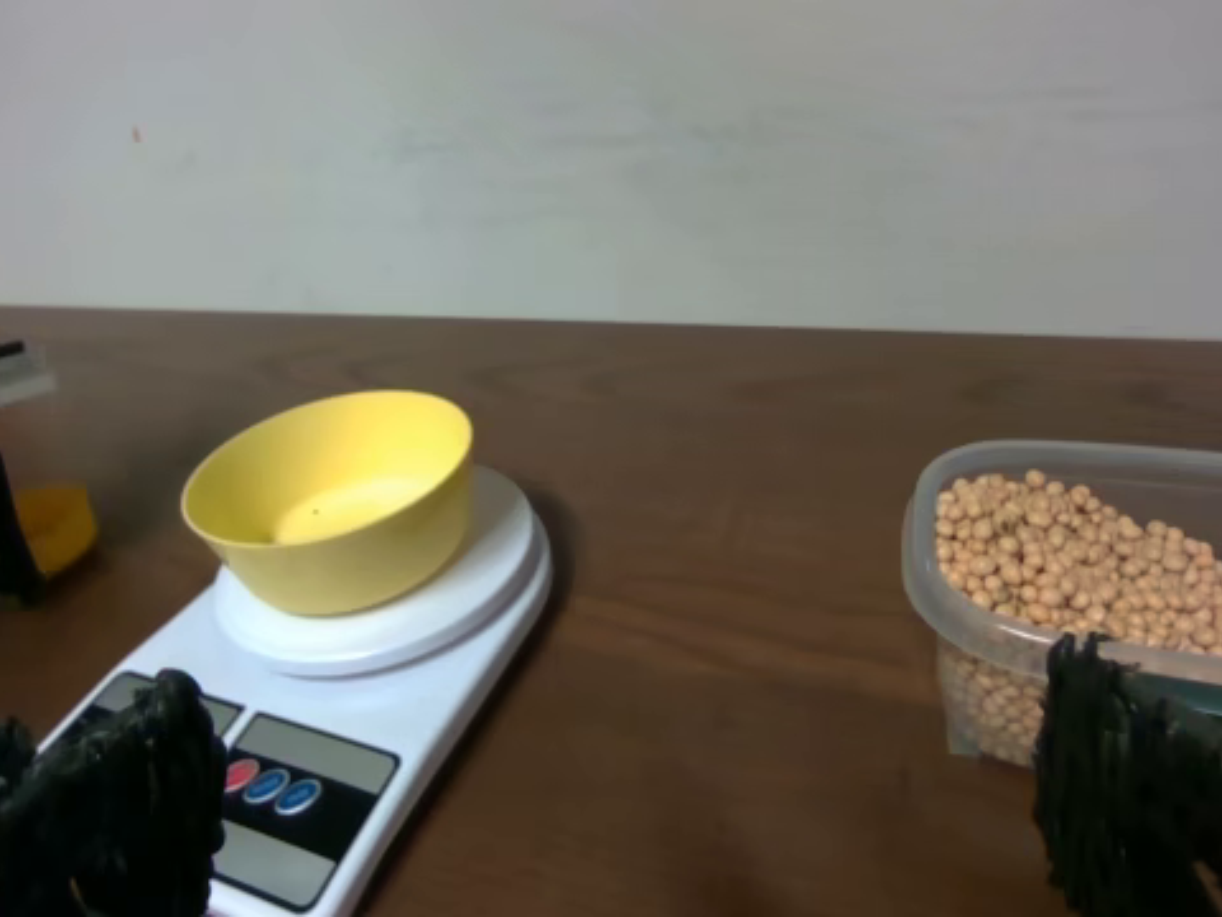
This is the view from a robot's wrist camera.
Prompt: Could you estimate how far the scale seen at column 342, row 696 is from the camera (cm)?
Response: 30.8 cm

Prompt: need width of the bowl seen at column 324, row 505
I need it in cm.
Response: 9.9 cm

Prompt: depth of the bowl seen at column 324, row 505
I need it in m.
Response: 0.379 m

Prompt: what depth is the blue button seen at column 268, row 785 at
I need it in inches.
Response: 11.0 in

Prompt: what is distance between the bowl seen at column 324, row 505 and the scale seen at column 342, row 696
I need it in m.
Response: 0.102 m

